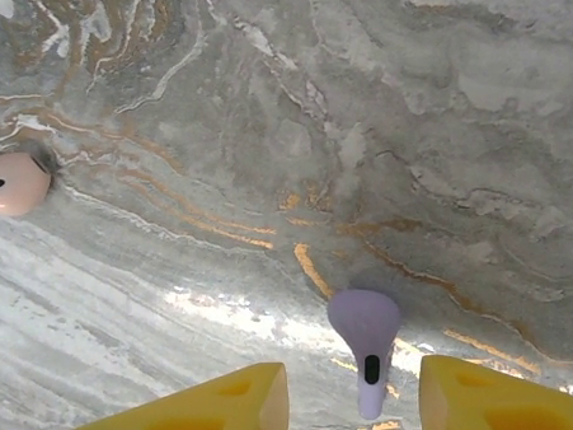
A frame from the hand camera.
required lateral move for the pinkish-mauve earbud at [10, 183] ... left
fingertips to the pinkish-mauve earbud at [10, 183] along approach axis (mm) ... 41
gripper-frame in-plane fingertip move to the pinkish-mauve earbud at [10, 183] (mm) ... 84 to the left and 22 up
